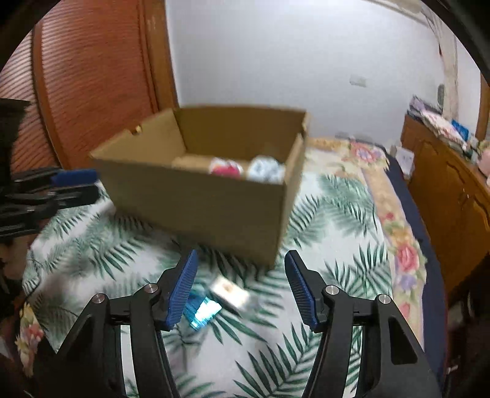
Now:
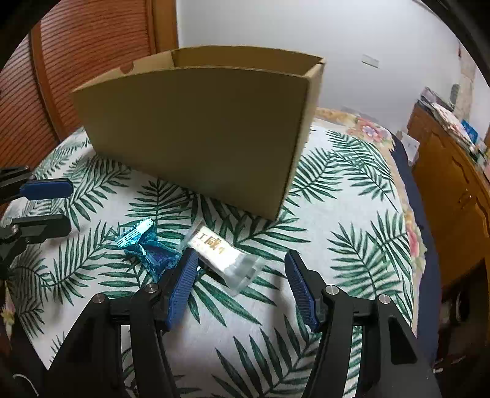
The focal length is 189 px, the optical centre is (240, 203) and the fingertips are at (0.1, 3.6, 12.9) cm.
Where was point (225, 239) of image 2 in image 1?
[236, 283]
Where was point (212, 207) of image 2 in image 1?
[225, 259]
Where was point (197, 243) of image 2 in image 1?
[216, 289]
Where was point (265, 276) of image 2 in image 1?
[268, 307]
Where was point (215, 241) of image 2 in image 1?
[229, 285]
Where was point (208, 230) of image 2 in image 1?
[223, 278]
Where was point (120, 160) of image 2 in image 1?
[140, 218]
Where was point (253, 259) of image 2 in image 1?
[258, 296]
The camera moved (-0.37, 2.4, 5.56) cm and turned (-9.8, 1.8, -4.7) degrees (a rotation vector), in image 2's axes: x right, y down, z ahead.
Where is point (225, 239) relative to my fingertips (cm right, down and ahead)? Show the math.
Same point in image 1: (236, 283)
Lens distortion: small
Without the rotation = (236, 283) rotated by (9.8, -1.8, 4.7) degrees = (226, 246)
Shift in y = 246 - 239 = 7 px, too small to triangulate
Depth ≈ 15.4 cm
Right of the camera = (x - centre x) * depth / focal length = (225 - 240) * 15.4 / 189 = -1.2 cm
Down from the camera = (y - centre y) * depth / focal length = (239 - 203) * 15.4 / 189 = 2.9 cm
From the fingertips = (right, down, depth) - fingertips = (-1.2, 2.9, 15.4) - (0.1, 3.6, 12.9) = (-1.3, -0.7, 2.5) cm
Is that point where the fingertips would close? no
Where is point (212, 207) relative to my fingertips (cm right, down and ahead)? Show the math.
Same point in image 1: (225, 259)
Lens distortion: too large to triangulate
Depth ≈ 17.7 cm
Right of the camera = (x - centre x) * depth / focal length = (212 - 240) * 17.7 / 189 = -2.6 cm
Down from the camera = (y - centre y) * depth / focal length = (207 - 203) * 17.7 / 189 = 0.4 cm
From the fingertips = (right, down, depth) - fingertips = (-2.6, 0.4, 17.7) - (0.1, 3.6, 12.9) = (-2.7, -3.2, 4.8) cm
Is that point where the fingertips would close? no
